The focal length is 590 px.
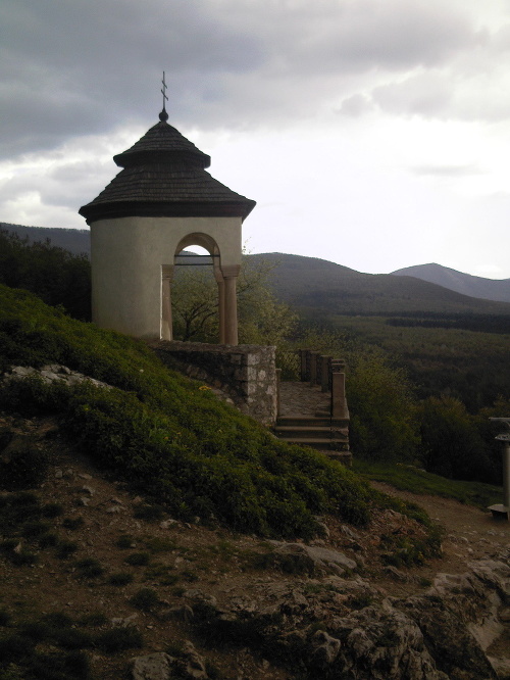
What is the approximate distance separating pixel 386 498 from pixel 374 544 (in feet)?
5.50

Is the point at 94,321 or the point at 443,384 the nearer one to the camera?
the point at 94,321

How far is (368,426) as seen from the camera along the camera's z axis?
67.3 ft

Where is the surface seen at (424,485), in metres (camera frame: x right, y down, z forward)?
(4.06, 3.48, 14.20)

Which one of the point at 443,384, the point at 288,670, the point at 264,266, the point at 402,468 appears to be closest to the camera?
the point at 288,670

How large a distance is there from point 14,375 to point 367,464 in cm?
1116

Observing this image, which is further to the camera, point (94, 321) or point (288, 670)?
point (94, 321)

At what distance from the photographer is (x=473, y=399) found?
1981 inches

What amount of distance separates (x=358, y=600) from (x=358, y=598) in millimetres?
52

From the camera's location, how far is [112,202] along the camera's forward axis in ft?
46.9

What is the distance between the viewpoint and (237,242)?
1473 centimetres

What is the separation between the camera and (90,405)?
7.11m

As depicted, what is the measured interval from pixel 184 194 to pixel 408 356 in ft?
180

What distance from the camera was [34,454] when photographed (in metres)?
6.24

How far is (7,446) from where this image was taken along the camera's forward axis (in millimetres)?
6305

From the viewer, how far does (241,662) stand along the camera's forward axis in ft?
13.5

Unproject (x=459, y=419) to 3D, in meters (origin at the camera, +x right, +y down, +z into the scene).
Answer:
(10.50, 4.06, 30.45)

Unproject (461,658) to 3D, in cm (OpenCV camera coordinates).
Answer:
(166, 255, 476)

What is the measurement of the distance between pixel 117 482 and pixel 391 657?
3.35 meters

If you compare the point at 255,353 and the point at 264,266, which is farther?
the point at 264,266

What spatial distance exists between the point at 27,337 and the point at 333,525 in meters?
5.07

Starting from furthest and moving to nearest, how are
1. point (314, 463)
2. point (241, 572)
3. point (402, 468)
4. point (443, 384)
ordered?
point (443, 384)
point (402, 468)
point (314, 463)
point (241, 572)

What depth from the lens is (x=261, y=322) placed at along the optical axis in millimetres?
26891
